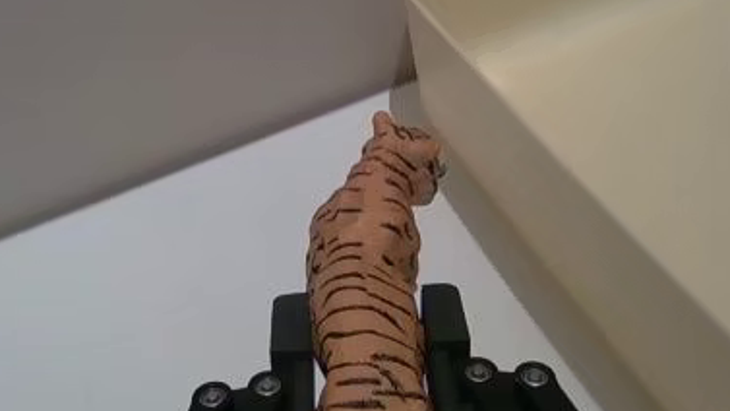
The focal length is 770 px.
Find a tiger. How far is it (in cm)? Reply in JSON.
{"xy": [370, 299], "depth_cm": 16.2}
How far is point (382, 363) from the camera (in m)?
0.154
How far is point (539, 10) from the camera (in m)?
0.374
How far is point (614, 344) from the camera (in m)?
0.246
